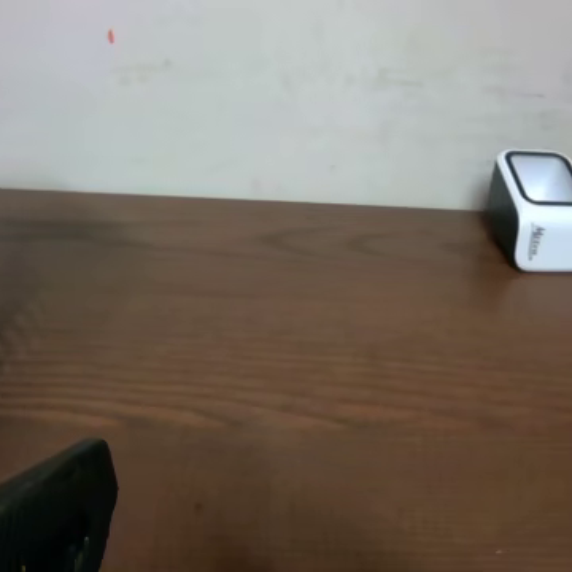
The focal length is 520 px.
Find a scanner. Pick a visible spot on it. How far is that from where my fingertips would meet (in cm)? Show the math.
Where the fingertips would meet: at (353, 468), depth ~ 9.5 cm
Scanner: at (545, 213), depth ~ 47.5 cm
Ahead = object depth - fingertip depth = 47.5 - 9.5 = 38.0 cm
Right of the fingertips ~ 17.3 cm
Down from the fingertips ~ -10.0 cm
Total distance = sqrt(ahead**2 + right**2 + down**2) = sqrt(38.0**2 + 17.3**2 + (-10.0)**2) = 42.9 cm
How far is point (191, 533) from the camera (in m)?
0.249
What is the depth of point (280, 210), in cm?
55.7
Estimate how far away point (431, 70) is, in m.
0.539
